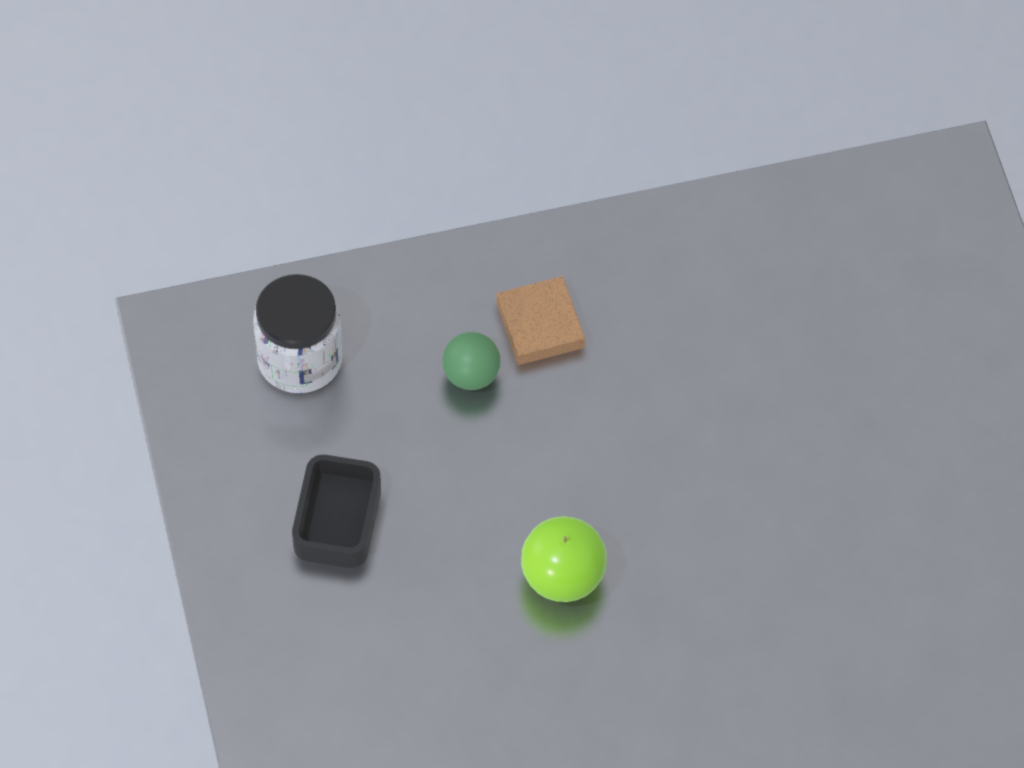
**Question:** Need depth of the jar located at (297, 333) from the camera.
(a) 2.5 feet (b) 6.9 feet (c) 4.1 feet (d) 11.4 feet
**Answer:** d

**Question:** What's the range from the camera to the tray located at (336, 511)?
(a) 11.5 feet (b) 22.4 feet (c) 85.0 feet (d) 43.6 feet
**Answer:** a

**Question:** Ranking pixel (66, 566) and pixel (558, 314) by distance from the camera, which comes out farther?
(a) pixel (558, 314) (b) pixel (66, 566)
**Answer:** b

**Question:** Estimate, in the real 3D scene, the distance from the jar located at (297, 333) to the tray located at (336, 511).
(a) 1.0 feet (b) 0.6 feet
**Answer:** b

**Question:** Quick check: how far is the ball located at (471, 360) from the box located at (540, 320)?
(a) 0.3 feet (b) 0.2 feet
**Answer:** a

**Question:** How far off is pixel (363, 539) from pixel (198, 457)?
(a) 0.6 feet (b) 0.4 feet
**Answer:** a

